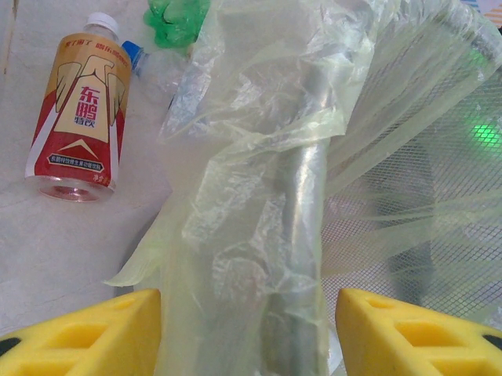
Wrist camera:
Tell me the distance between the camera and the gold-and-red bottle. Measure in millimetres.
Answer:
235 mm
